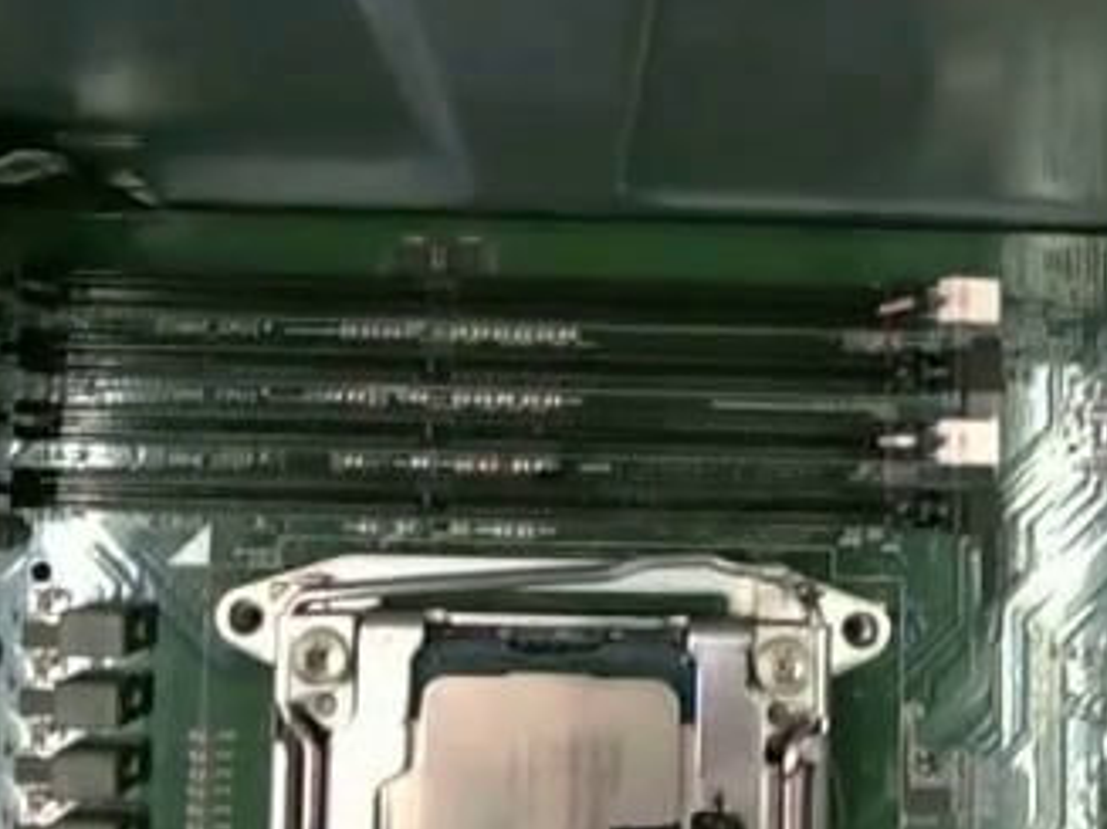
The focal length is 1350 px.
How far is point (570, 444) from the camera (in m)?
0.207
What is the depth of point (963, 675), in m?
0.207
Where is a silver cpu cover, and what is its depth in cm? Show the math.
Position in the image: (485, 715)
Edge pixels: (275, 790), (824, 790)
Apparent span = 824 - 275 = 549 px
Real span ≈ 8.1 cm
Depth = focal length · real span / apparent span = 1350 · 8.1 / 549 = 19.9 cm
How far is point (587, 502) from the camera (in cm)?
20.6
